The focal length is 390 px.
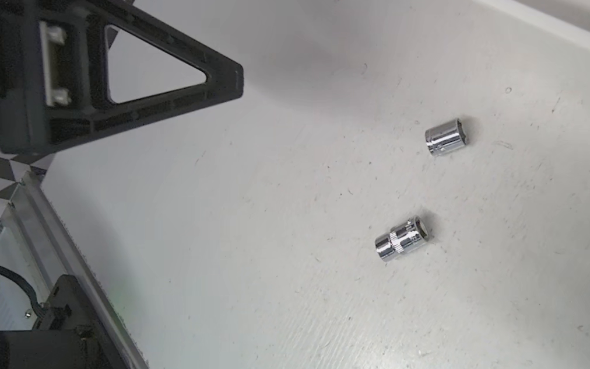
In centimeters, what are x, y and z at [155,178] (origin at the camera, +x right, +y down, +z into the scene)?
(-12.3, -0.5, 40.6)

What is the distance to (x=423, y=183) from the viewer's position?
225mm

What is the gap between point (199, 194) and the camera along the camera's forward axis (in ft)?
1.18

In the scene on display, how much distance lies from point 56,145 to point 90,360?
0.821 feet

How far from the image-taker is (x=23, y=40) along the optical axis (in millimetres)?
167

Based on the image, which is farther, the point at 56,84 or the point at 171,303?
the point at 171,303

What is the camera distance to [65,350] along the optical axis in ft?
1.21

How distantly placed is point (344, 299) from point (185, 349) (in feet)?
0.48

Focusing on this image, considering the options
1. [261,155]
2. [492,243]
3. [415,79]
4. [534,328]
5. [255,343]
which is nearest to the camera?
[534,328]

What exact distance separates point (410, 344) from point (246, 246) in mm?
146

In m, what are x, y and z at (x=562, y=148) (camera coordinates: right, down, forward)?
(0.138, -0.018, 0.177)

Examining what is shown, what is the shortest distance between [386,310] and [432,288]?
0.03 metres

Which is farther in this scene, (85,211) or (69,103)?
(85,211)

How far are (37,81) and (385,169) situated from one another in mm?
169

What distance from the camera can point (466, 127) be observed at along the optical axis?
21.5cm

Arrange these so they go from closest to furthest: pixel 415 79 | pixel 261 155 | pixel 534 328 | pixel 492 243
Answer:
pixel 534 328
pixel 492 243
pixel 415 79
pixel 261 155

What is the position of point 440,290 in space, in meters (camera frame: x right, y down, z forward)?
(0.081, 0.055, 0.204)

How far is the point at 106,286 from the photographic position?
16.18 inches

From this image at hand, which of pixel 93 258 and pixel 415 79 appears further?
pixel 93 258

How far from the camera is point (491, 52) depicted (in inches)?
8.47

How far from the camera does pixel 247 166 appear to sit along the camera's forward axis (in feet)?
1.08

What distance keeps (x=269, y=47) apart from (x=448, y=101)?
0.575ft

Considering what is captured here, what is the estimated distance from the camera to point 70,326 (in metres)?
0.41
